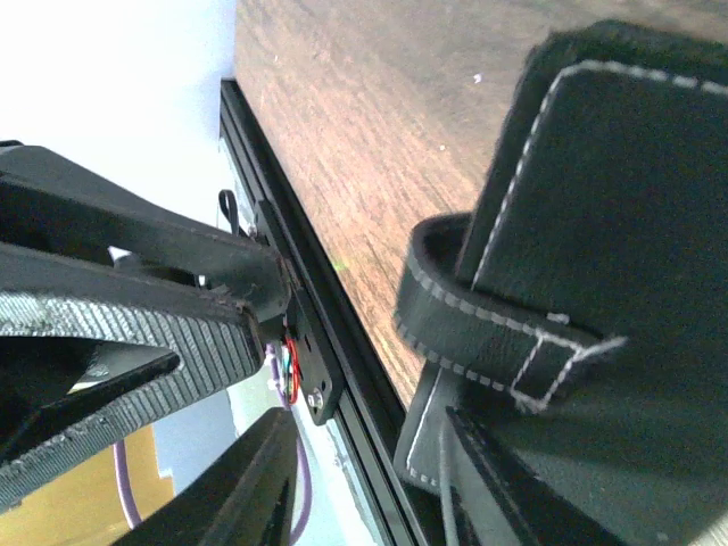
pixel (357, 375) observed depth: 27.7 cm
farther from viewpoint pixel (610, 521) vs pixel (383, 174): pixel (383, 174)
deeper of pixel (192, 101) and pixel (302, 225): pixel (192, 101)
farther item, pixel (535, 191) vs pixel (431, 77): pixel (431, 77)
pixel (431, 77) to pixel (357, 375) straight line: 17.7 cm
pixel (302, 225) ↔ pixel (383, 174) distance: 13.9 cm
